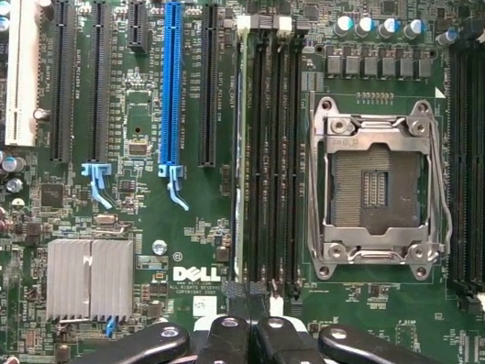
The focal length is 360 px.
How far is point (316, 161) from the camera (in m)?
0.205
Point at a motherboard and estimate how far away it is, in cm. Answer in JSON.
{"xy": [281, 113], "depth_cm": 20.5}
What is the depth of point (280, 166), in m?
0.204
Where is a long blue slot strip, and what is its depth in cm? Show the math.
Position in the image: (170, 168)
Edges: (167, 3), (174, 201)
Size in pixels = sqrt((174 - 167)^2 + (201 - 3)^2) = 198 px
Physical size ≈ 10.9 cm
Distance = focal length * physical size / size in pixels = 360 * 10.9 / 198 = 19.8 cm
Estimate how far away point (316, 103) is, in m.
0.208
